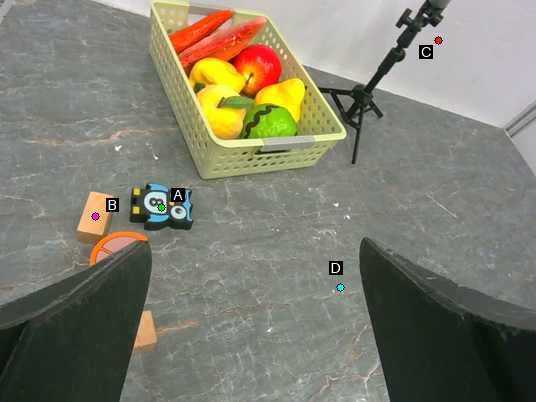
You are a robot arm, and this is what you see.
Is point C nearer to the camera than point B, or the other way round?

Point B.

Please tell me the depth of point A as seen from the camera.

407 millimetres.

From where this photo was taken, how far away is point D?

462 millimetres.

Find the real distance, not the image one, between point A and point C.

678 millimetres.

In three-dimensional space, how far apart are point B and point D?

301 millimetres.

